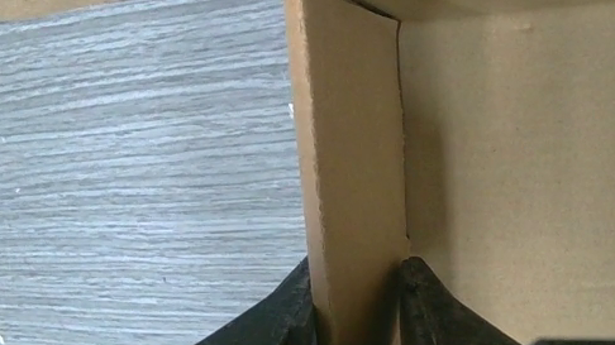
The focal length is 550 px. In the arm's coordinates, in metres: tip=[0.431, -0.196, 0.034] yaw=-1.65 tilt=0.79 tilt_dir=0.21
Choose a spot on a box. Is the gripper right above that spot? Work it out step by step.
Box: pixel (611, 133)
Spot straight below the gripper: (376, 257)
Offset right in the image ~ 0.062 m
Offset up in the image ~ 0.037 m
Image right, in the arm's axes = (cos(yaw), sin(yaw)) = (cos(-1.65), sin(-1.65)) = (-0.079, -0.997)
Image up, in the arm's axes = (-sin(yaw), cos(yaw)) = (0.997, -0.079)
Move = offset right * image right + offset up * image up = 0.062 * (-0.079, -0.997) + 0.037 * (0.997, -0.079) = (0.032, -0.065) m
Goal = tip + move = (0.431, -0.196) + (0.032, -0.065) = (0.463, -0.261) m
Distance to move = sqrt(0.032**2 + (-0.065)**2) = 0.072 m
Lined up (within 0.02 m)? 0.072 >= 0.02, so no
